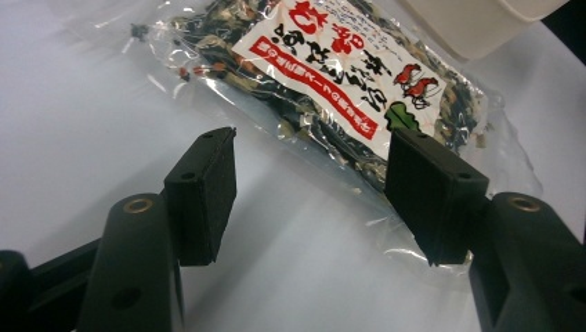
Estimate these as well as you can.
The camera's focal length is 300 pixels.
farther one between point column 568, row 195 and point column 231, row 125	point column 568, row 195
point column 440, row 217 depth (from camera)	7.9 cm
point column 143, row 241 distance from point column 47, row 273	2.1 cm
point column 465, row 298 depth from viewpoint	16.0 cm
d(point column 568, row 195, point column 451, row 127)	14.6 cm
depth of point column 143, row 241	6.1 cm
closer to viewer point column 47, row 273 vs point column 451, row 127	point column 47, row 273
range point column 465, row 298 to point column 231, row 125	15.4 cm
